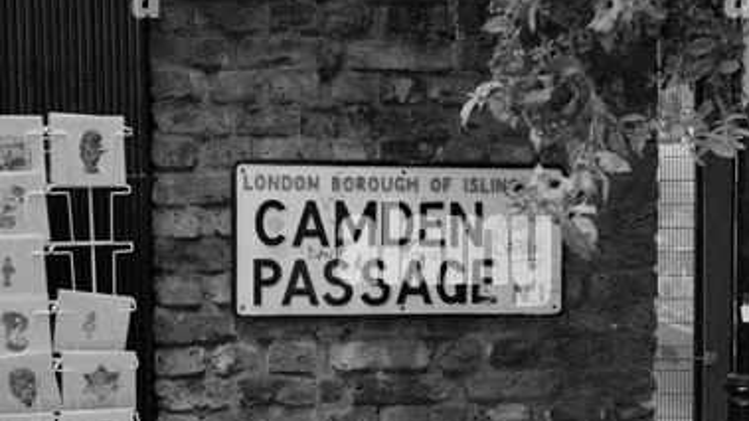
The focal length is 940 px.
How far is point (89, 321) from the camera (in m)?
2.859
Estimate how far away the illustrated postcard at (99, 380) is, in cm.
284.2
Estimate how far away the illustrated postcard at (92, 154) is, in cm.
284.4
